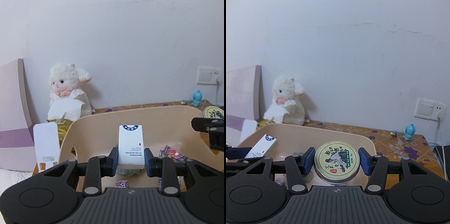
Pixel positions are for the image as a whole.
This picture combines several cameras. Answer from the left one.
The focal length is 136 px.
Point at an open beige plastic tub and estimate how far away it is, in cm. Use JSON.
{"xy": [167, 113], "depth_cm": 32.9}
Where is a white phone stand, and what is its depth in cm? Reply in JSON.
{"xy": [46, 143], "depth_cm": 25.3}
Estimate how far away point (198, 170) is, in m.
0.083
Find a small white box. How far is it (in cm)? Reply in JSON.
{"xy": [130, 144], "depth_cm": 15.2}
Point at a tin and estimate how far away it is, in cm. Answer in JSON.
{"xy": [216, 113], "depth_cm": 15.6}
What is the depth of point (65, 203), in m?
0.046
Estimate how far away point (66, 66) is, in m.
0.391
